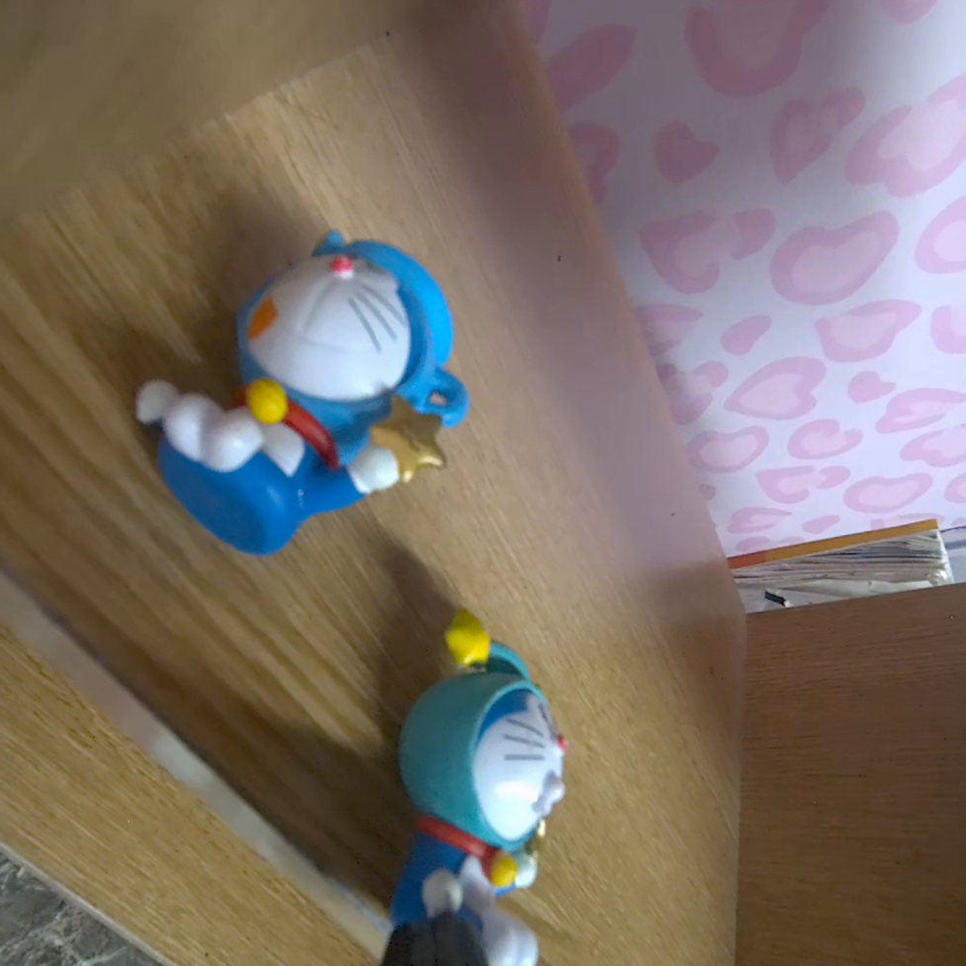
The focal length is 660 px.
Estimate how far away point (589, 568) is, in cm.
20.4
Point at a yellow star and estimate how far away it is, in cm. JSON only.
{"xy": [408, 431], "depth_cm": 8.9}
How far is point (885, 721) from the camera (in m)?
0.294
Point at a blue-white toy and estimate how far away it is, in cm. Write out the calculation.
Pixel: (343, 333)
Opposite edges: (187, 509), (445, 300)
Span in pixels = √((445 - 187)² + (509 - 300)²) = 332 px
Actual span ≈ 4.8 cm
Depth = focal length × actual span / span in pixels = 660 × 4.8 / 332 = 9.5 cm
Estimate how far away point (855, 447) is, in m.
0.594
